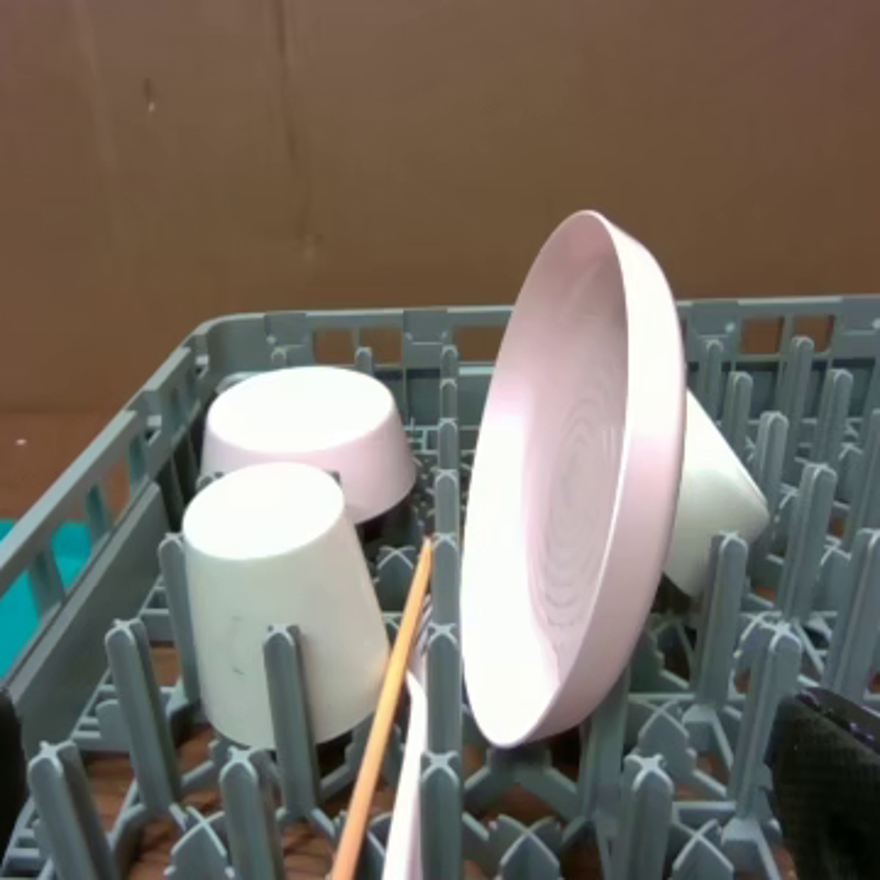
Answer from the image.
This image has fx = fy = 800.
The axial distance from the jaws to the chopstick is 100 mm.
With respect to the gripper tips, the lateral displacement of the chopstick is 15 mm left.
